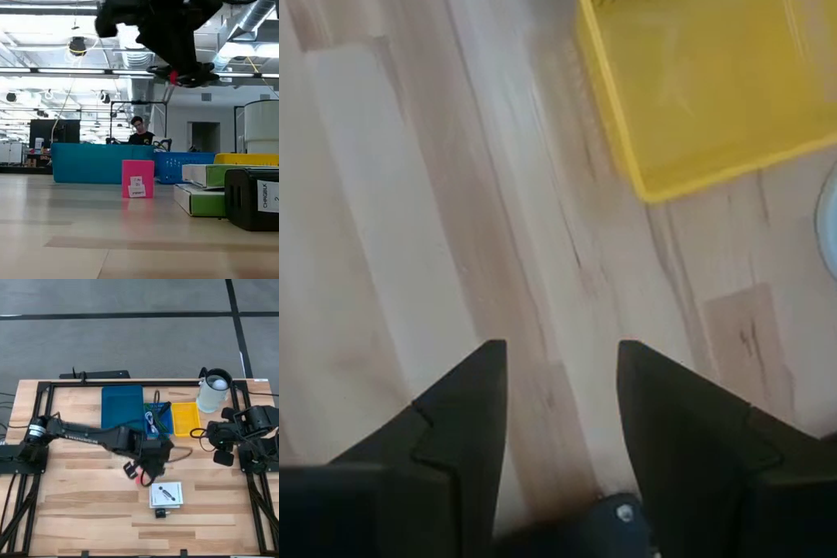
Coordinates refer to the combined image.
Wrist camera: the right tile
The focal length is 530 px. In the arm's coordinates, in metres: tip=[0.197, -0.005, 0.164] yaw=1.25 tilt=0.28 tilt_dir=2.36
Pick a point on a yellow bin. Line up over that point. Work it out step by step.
Yellow bin: at (756, 60)
Where the gripper would land: (491, 268)
Error right in the picture ≈ 0.153 m
Error up in the picture ≈ 0.118 m
Picture right, in the arm's axes = (cos(yaw), sin(yaw)) = (cos(1.25), sin(1.25)) = (0.315, 0.949)
Picture up, in the arm's axes = (-sin(yaw), cos(yaw)) = (-0.949, 0.315)
Move = error right × picture right + error up × picture up = 0.153 × (0.315, 0.949) + 0.118 × (-0.949, 0.315) = (-0.064, 0.182) m
Target = tip + move = (0.197, -0.005) + (-0.064, 0.182) = (0.133, 0.177) m
Distance to move = √((-0.064)² + 0.182²) = 0.193 m
Lined up before the move (within 0.02 m)? 0.193 ≥ 0.02, so no
